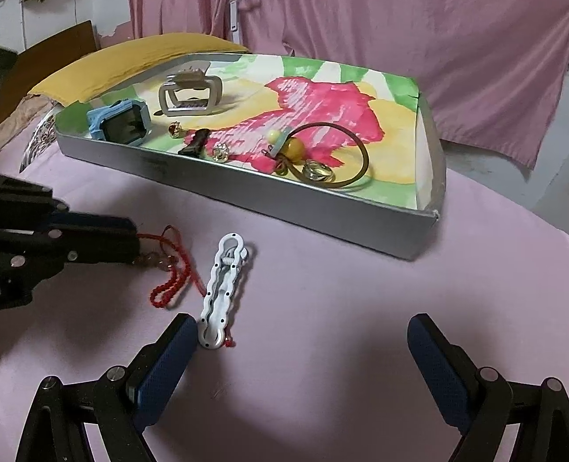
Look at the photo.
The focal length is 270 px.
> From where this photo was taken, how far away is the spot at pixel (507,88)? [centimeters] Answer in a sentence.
The spot at pixel (507,88) is at a depth of 70.3 centimeters.
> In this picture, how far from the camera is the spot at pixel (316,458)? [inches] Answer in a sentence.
From where the picture was taken, the spot at pixel (316,458) is about 3.1 inches away.
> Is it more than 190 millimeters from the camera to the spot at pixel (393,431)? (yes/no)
No
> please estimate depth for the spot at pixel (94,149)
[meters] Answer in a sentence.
The camera is separated from the spot at pixel (94,149) by 0.170 meters.
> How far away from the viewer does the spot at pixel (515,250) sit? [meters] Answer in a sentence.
The range from the camera to the spot at pixel (515,250) is 0.151 meters.
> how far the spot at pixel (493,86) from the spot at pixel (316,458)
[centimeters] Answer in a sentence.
As the crow flies, the spot at pixel (493,86) to the spot at pixel (316,458) is 126.8 centimeters.
